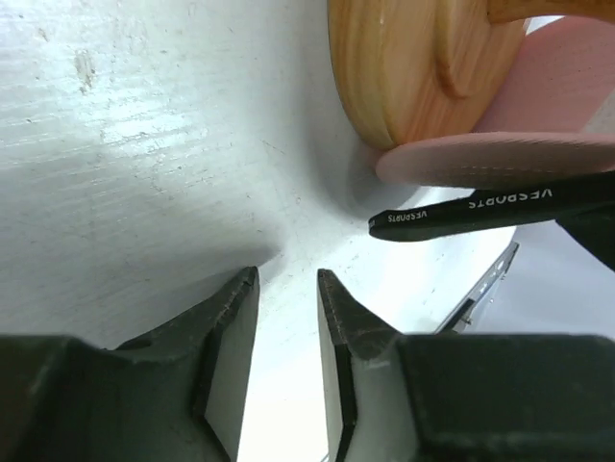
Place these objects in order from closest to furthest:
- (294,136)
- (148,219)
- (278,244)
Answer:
1. (148,219)
2. (294,136)
3. (278,244)

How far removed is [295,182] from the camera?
0.484 feet

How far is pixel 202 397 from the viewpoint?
67 millimetres

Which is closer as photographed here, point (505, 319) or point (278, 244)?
point (278, 244)

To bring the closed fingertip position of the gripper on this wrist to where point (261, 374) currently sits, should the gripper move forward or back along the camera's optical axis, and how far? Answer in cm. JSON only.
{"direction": "forward", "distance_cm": 4.5}

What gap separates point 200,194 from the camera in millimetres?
116

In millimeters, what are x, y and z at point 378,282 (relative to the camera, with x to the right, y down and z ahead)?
(54, 33, 260)

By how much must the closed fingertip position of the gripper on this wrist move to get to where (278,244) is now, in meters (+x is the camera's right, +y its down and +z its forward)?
(-0.004, -0.013, 0.007)

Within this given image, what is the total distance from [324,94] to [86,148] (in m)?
0.084

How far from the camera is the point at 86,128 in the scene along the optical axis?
0.084 m

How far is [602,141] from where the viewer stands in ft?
0.334

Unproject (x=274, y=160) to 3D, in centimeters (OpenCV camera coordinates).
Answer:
(-0.9, -2.6, 13.4)

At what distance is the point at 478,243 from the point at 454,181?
35.3 centimetres

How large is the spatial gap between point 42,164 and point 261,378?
15.1 cm

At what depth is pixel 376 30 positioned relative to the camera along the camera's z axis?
0.356ft

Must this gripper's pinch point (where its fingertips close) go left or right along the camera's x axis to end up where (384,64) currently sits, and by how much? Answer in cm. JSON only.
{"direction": "right", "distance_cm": 3.2}

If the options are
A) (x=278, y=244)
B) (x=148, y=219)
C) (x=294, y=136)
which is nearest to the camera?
(x=148, y=219)

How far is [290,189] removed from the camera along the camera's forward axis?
5.80 inches

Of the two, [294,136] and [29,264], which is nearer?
[29,264]

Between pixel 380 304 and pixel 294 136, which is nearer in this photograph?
pixel 294 136

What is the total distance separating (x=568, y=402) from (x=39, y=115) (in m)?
0.097

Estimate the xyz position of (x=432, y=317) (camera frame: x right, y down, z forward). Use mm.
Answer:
(156, 97, 443)

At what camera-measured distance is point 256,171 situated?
0.425 ft

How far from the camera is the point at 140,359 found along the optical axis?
0.044 metres

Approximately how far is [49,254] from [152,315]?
0.041m

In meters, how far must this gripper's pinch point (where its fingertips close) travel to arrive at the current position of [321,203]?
0.038

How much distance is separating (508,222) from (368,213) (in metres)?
0.082
